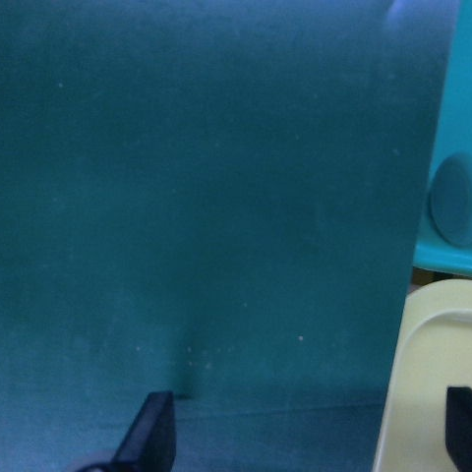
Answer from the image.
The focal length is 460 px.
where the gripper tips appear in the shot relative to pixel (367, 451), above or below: above
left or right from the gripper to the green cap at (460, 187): right
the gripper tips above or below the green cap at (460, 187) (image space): below
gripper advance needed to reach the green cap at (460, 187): 0.03m
